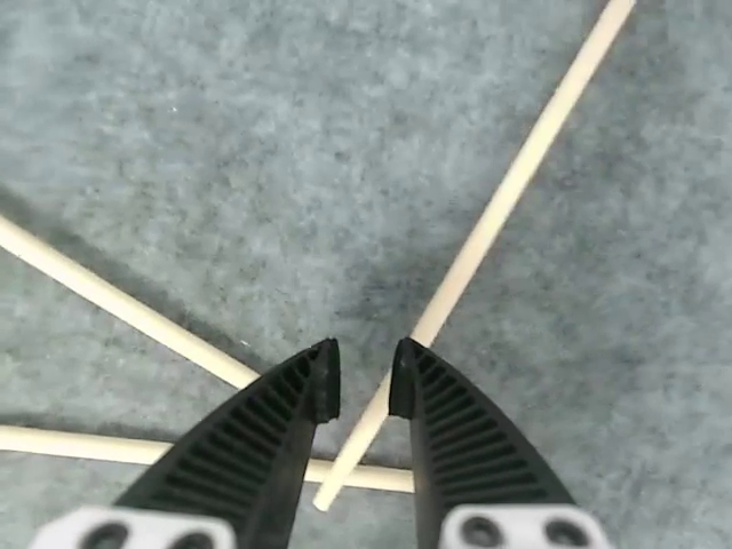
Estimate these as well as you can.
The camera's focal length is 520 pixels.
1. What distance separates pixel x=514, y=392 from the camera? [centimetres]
It's roughly 15.4 centimetres from the lens.
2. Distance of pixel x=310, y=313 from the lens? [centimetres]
Approximately 14.2 centimetres.
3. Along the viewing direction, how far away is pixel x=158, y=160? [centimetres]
Depth: 13.3 centimetres.
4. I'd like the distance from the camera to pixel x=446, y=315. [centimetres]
It's about 14.7 centimetres away.
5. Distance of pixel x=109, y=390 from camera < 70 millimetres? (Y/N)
N
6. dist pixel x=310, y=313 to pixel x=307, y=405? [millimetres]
My estimate is 35 millimetres.
